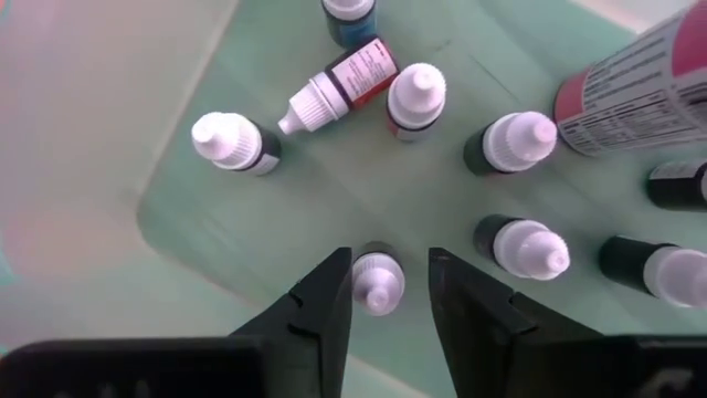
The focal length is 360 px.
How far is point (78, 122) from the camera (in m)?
0.152
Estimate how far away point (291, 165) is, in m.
0.149
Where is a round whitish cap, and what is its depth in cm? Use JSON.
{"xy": [379, 276], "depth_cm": 11.0}
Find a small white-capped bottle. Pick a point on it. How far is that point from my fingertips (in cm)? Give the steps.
Where the fingertips would meet: pixel (392, 261), depth ≈ 10.9 cm
Small white-capped bottle: pixel (241, 148), depth ≈ 11.2 cm
Ahead = object depth - fingertip depth = 11.2 - 10.9 = 0.3 cm
Right of the fingertips ≈ -4.7 cm
Down from the fingertips ≈ -3.5 cm
Total distance = sqrt(ahead^2 + right^2 + down^2) = sqrt(0.3^2 + (-4.7)^2 + (-3.5)^2) = 5.9 cm
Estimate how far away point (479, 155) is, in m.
0.125
